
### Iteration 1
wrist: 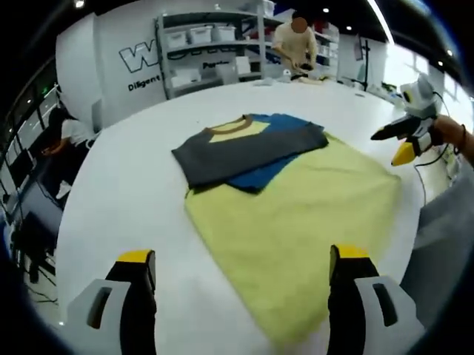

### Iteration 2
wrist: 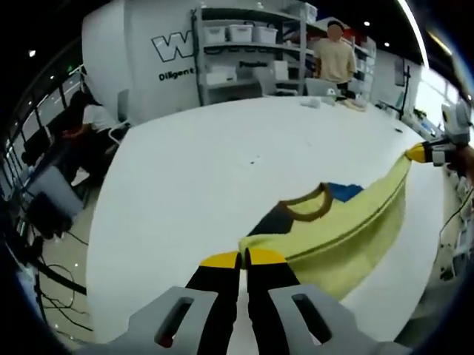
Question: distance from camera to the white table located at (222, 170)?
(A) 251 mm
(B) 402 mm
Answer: B

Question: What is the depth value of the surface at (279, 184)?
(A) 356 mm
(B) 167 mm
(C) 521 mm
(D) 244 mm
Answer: A

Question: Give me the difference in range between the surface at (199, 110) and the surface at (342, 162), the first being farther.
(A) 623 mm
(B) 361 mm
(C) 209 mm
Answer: B

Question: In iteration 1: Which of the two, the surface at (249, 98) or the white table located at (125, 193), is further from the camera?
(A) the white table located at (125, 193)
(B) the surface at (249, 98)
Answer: B

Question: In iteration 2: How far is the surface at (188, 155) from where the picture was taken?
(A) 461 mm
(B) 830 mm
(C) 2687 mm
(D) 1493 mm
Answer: A

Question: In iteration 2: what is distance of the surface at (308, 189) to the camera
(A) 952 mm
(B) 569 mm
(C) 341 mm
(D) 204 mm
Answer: C

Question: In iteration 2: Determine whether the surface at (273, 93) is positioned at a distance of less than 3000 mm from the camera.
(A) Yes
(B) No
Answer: A

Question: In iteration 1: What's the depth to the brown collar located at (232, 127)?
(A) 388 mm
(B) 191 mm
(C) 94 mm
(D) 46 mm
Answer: A

